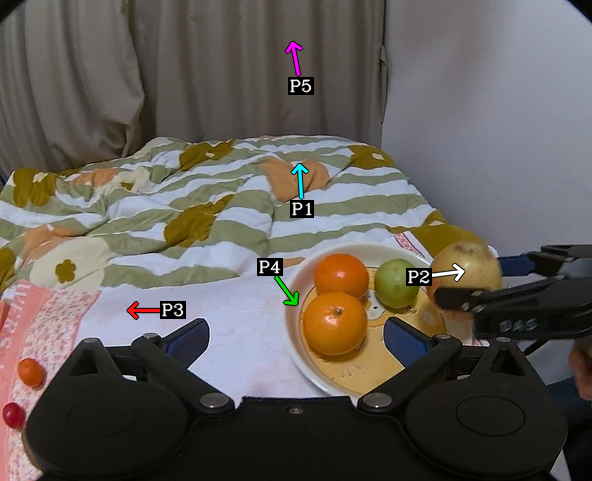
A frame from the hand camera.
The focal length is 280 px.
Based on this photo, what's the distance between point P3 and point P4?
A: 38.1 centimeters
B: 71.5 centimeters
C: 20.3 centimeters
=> C
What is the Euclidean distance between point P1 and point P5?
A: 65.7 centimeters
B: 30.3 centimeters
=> A
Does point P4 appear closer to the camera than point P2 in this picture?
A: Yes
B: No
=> B
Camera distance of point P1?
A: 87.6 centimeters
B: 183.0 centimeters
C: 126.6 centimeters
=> A
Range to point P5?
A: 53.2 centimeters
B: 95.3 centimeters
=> B
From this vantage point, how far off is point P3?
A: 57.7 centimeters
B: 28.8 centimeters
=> B
